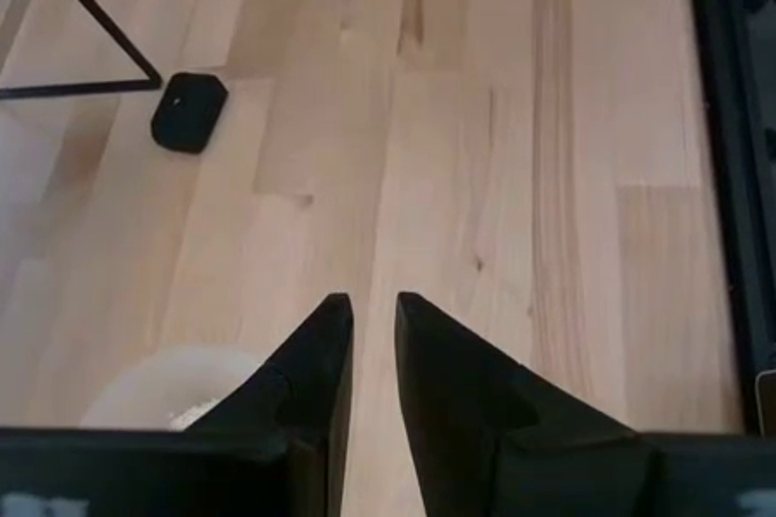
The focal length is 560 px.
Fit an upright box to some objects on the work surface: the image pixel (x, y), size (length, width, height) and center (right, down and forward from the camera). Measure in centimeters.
- black plastic block: [190, 106], [6.2, 4.2, 2.6], [-15.1, -11.0, 41.1] cm

